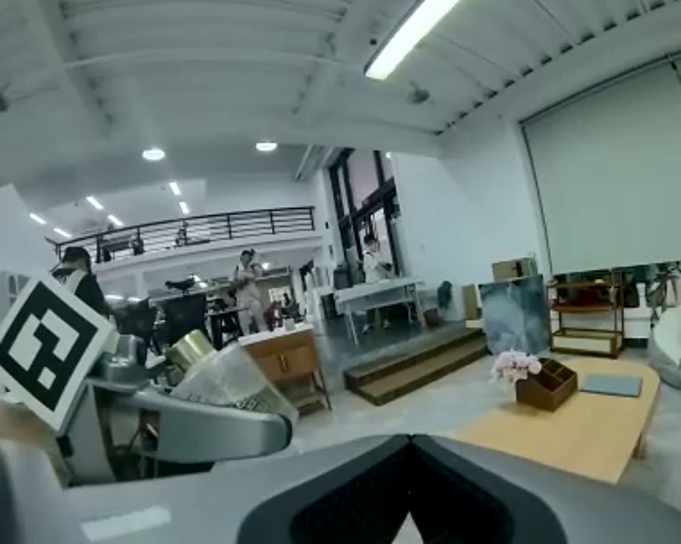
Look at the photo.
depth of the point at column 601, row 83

146.8 centimetres

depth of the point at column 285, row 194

691.7 centimetres

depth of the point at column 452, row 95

244.4 centimetres

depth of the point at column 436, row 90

236.8 centimetres

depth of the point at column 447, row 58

191.8 centimetres

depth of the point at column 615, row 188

155.2 centimetres

